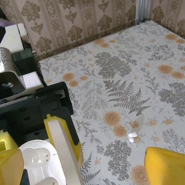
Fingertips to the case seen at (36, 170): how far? 5.7 cm
